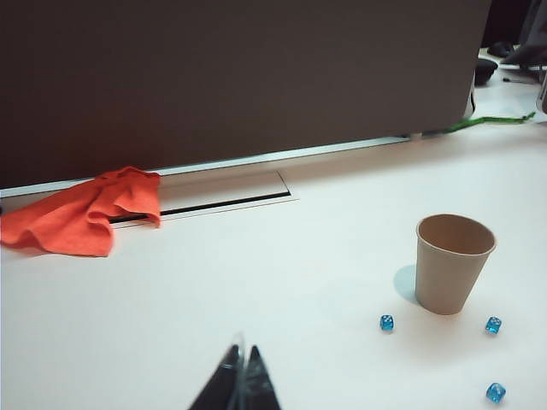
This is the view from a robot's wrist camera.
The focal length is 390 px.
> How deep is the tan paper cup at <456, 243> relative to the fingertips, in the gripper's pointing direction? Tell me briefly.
Around 293mm to go.
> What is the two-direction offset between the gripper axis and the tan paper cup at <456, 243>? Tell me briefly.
Move the gripper 200mm right and 165mm down.
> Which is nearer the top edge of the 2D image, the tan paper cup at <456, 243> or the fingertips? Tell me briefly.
The tan paper cup at <456, 243> is nearer the top of the 2D image than the fingertips.
